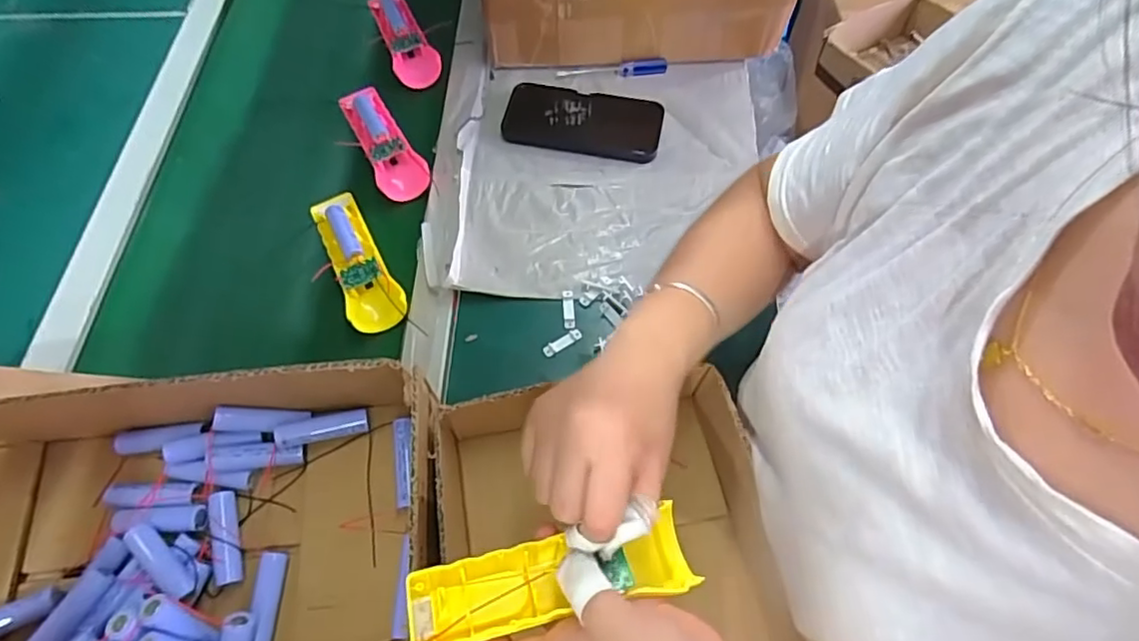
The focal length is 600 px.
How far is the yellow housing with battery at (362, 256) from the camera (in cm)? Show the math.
Opposite edges: (332, 197), (385, 330)
Real size ≈ 13.6 cm
Size in pixels = sqrt((385 - 332)^2 + (330 - 197)^2) = 143 px
Distance from the camera = focal length * real size / size in pixels = 600 * 13.6 / 143 = 57.1 cm
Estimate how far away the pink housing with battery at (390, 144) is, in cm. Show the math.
Opposite edges: (362, 88), (413, 199)
Real size ≈ 12.8 cm
Size in pixels = sqrt((413 - 362)^2 + (199 - 88)^2) = 122 px
Distance from the camera = focal length * real size / size in pixels = 600 * 12.8 / 122 = 63.0 cm
